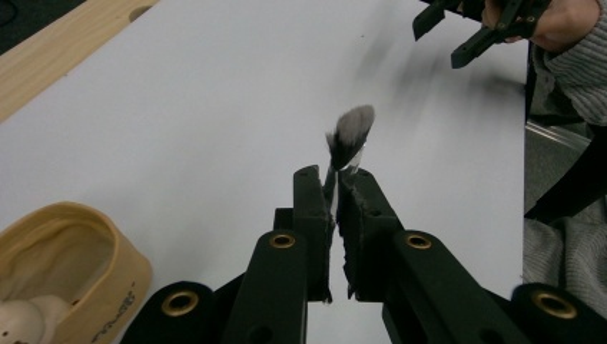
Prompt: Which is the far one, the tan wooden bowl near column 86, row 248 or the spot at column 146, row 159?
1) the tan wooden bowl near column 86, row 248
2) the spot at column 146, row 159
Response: 2) the spot at column 146, row 159

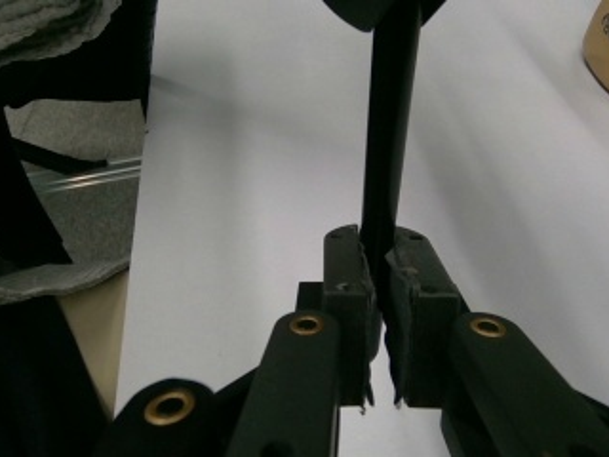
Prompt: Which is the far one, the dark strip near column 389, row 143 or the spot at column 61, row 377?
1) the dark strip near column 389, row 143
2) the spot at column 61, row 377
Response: 2) the spot at column 61, row 377

